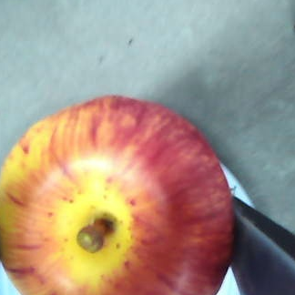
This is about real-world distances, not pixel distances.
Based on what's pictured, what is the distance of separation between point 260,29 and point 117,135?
0.25 m

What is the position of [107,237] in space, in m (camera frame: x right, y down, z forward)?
(-0.010, 0.023, 0.105)

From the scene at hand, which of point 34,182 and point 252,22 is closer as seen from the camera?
point 34,182

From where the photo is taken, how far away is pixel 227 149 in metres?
0.32

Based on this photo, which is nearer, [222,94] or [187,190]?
[187,190]

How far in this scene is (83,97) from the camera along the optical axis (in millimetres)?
292

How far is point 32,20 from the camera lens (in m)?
0.28

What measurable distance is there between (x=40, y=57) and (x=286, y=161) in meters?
0.20

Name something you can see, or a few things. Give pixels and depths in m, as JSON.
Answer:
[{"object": "apple", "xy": [115, 215], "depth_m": 0.104}]

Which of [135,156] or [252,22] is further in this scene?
[252,22]

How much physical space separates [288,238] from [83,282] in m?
0.05

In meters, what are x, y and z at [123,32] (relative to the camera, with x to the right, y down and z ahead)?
(-0.018, -0.085, 0.297)

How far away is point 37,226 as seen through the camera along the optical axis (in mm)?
106

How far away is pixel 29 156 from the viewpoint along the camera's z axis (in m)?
0.11

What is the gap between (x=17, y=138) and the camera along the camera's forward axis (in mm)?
284

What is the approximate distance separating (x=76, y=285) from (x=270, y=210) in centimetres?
24.4

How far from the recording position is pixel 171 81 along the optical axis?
0.30 metres

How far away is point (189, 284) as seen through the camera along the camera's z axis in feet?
0.35
